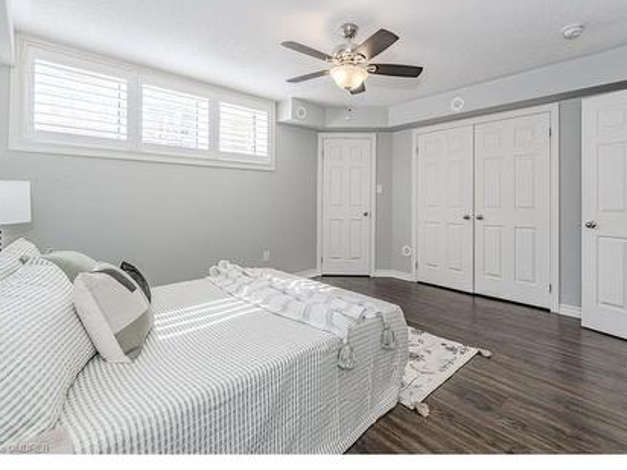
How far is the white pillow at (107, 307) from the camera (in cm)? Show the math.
Edge pixels: (110, 264), (110, 362)
True size ≈ 36.4 cm
Size in pixels = 362 − 264 = 98 px
Focal length ≈ 310 px
Distance = focal length × true size ÷ size in pixels = 310 × 36.4 ÷ 98 = 115.1 cm
